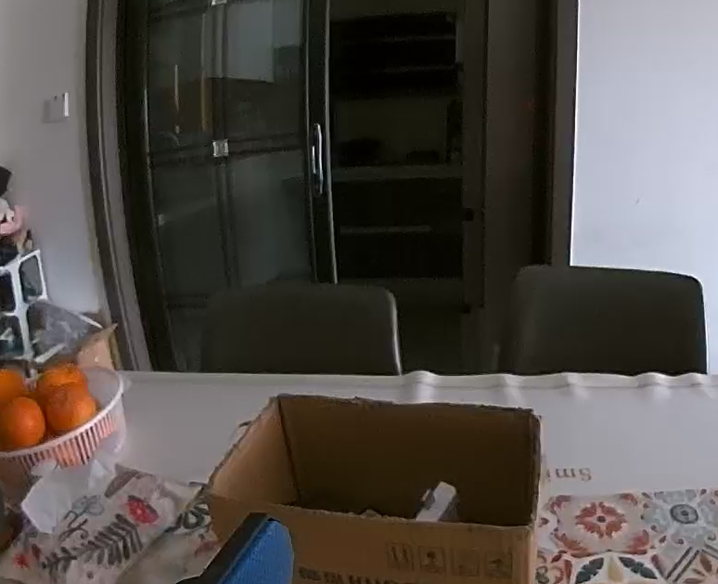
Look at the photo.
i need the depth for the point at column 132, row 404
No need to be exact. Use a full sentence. From where the picture was taken, the point at column 132, row 404 is about 87 cm away.
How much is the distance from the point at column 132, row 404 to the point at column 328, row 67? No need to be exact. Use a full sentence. A straight line from the point at column 132, row 404 to the point at column 328, row 67 would be 118 cm long.
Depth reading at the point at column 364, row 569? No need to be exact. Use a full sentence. In this image, the depth of the point at column 364, row 569 is roughly 36 cm.
